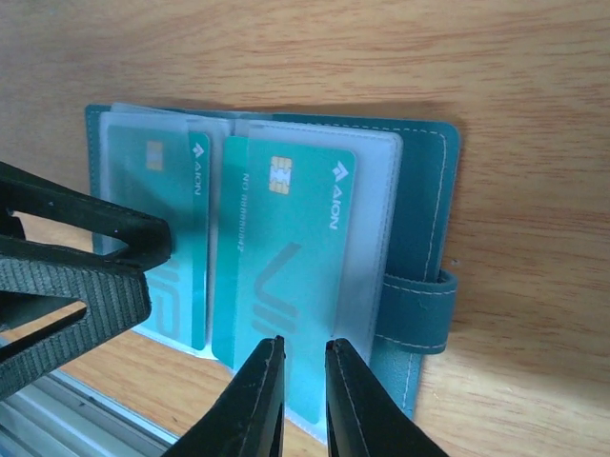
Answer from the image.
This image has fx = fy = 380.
A curtain drawn across the picture starting from the left side would cover which first, the teal card at 157,166 or the teal-green credit card at 284,192?

the teal card

Reading the image from left to right, which do you come to first, the teal-green credit card at 284,192 or the teal card at 157,166?

the teal card

